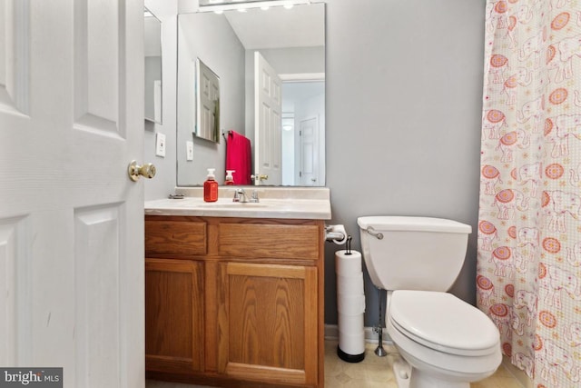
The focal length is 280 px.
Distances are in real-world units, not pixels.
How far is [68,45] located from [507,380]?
203 cm

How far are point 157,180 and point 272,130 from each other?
703mm

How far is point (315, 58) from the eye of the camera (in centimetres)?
161

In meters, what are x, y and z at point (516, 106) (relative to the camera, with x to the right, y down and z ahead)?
(1.08, -0.42, 1.34)

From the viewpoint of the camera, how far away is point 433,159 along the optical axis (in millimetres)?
1564

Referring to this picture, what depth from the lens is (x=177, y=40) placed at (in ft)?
5.62

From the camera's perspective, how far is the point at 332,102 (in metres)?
1.62

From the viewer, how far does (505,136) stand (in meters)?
1.40

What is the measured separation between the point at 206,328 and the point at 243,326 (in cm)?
16

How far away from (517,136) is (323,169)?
3.09 ft

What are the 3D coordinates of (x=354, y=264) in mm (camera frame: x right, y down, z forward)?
(317, 351, 1392)

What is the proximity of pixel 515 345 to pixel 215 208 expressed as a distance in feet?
4.93

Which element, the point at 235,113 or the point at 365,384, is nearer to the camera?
the point at 365,384

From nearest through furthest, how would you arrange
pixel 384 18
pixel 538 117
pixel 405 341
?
pixel 405 341 → pixel 538 117 → pixel 384 18

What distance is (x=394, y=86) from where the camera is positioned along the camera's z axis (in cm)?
158

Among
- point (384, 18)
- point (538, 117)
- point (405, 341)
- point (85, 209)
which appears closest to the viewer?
point (85, 209)

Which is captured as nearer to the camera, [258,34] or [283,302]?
[283,302]

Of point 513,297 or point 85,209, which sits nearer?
point 85,209

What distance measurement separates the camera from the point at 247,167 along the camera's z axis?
5.54 ft

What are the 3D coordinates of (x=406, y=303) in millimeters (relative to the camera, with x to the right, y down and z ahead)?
(471, 443, 1143)

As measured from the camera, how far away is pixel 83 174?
61 cm

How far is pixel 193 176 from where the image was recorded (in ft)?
5.64

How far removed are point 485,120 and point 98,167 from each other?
1.69 metres
